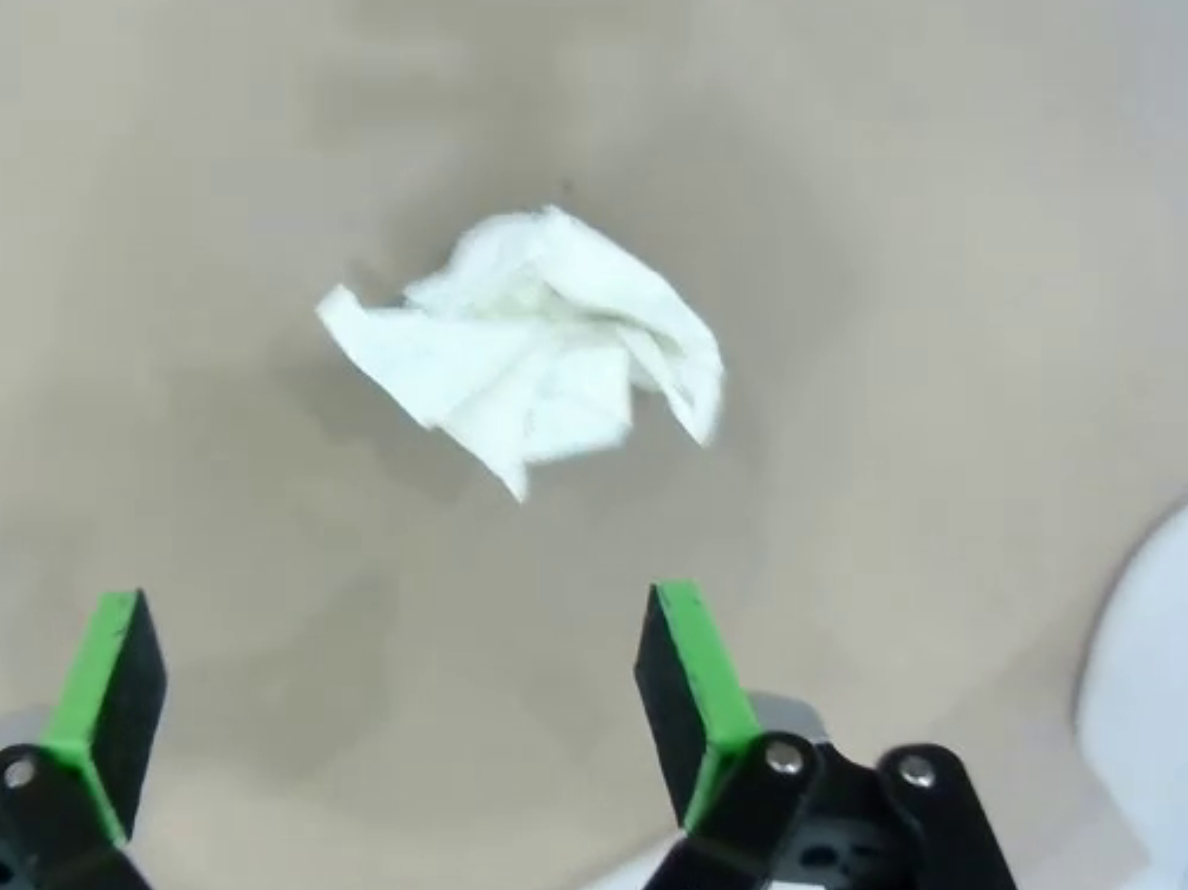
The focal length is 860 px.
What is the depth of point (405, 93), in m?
0.196
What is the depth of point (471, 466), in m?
0.229
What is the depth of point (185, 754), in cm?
26.9
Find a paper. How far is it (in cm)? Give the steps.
Location: (518, 350)
Edges: (454, 436), (624, 253)
Size in the image = sqrt((624 - 454)^2 + (436 - 253)^2) = 250 px
Real size ≈ 5.7 cm
Depth = focal length * real size / size in the image = 860 * 5.7 / 250 = 19.6 cm
